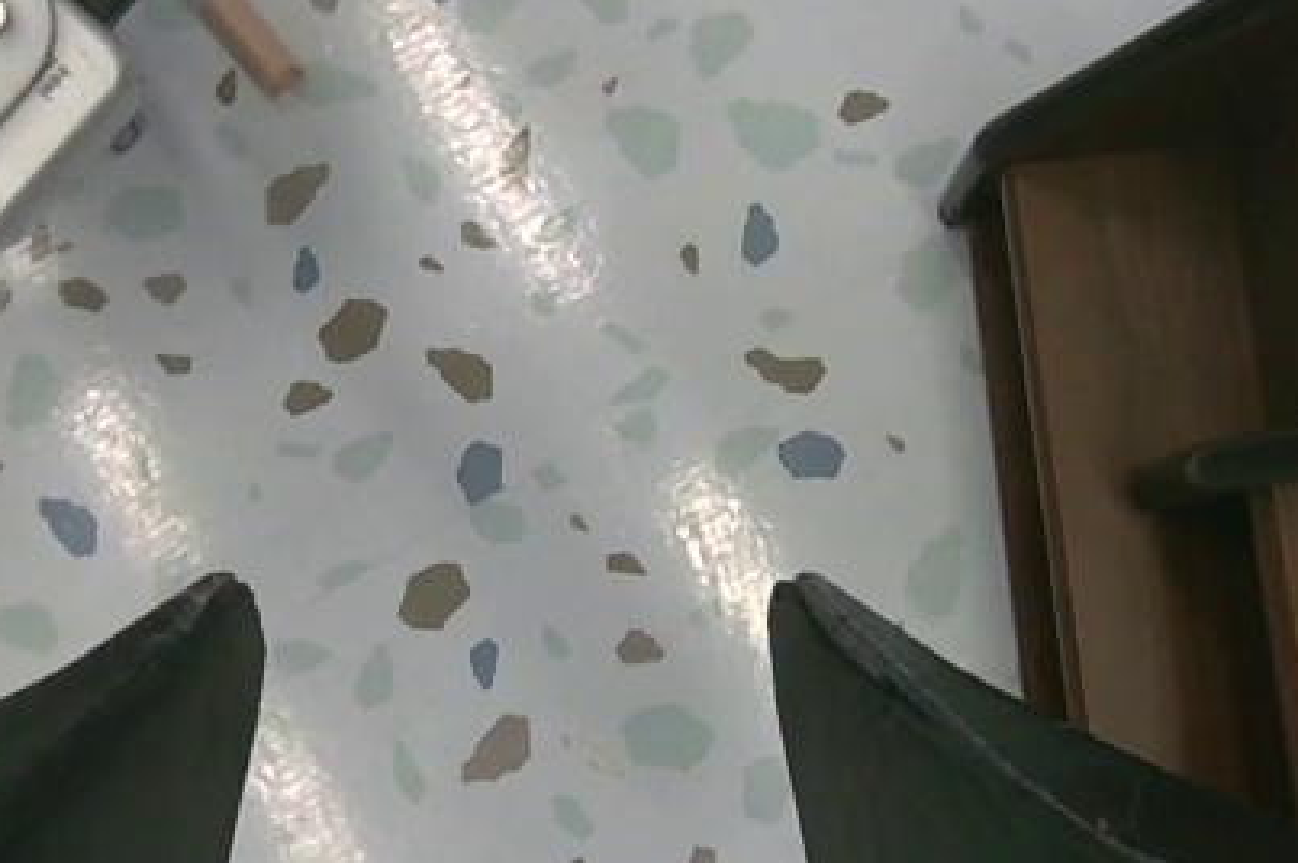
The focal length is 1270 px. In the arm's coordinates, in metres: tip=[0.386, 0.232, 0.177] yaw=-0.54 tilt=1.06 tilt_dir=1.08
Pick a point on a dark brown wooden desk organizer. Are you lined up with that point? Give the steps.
Dark brown wooden desk organizer: at (1251, 230)
Spot straight below the gripper: (575, 643)
Gap right in the picture ≈ 0.141 m
Gap up in the picture ≈ 0.081 m
Picture right, in the arm's axes = (cos(yaw), sin(yaw)) = (cos(-0.54), sin(-0.54)) = (0.858, -0.514)
Picture up, in the arm's axes = (-sin(yaw), cos(yaw)) = (0.514, 0.858)
Move = gap right · picture right + gap up · picture up = 0.141 · (0.858, -0.514) + 0.081 · (0.514, 0.858) = (0.163, -0.003) m
New position = tip + move = (0.386, 0.232) + (0.163, -0.003) = (0.549, 0.229) m
Length of the move = √(0.163² + (-0.003)²) = 0.163 m
Lined up (within 0.02 m)? 0.163 ≥ 0.02, so no
